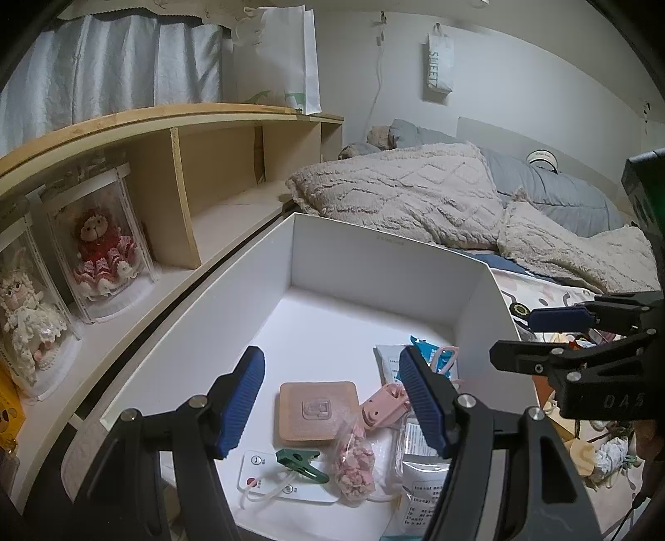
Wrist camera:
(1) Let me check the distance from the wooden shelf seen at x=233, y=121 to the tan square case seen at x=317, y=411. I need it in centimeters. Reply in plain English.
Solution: The straight-line distance between the wooden shelf seen at x=233, y=121 and the tan square case seen at x=317, y=411 is 50.3 centimeters.
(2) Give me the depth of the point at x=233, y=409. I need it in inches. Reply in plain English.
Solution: Along the camera's viewing axis, the point at x=233, y=409 is 2.9 inches out.
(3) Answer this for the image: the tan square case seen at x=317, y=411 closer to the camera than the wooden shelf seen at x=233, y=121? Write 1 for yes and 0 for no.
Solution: 1
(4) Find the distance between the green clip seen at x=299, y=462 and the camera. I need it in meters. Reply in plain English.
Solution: The range from the camera to the green clip seen at x=299, y=462 is 0.157 meters.
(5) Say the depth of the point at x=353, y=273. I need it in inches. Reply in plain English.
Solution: In camera coordinates, the point at x=353, y=273 has a depth of 13.4 inches.
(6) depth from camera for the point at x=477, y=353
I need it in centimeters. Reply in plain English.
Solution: The distance between the lens and the point at x=477, y=353 is 24.9 centimeters.
